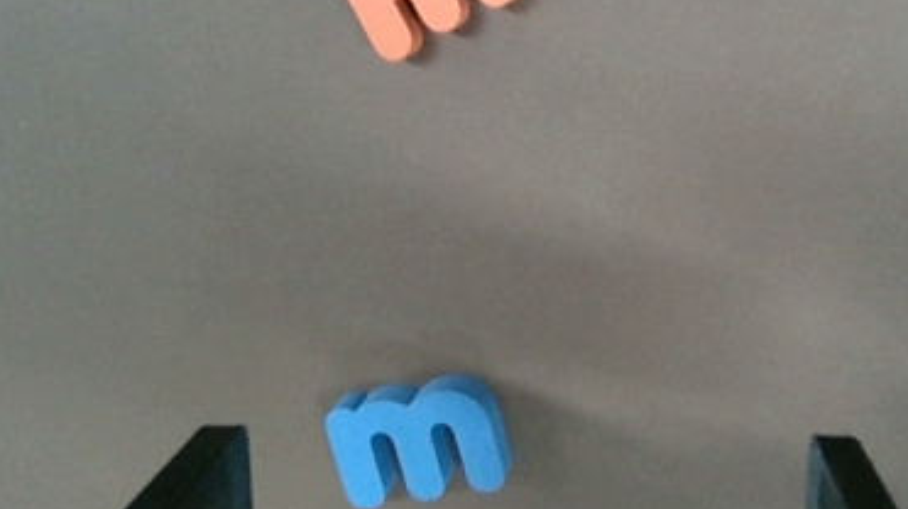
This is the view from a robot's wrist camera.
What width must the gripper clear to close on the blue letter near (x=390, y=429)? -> 2.5 cm
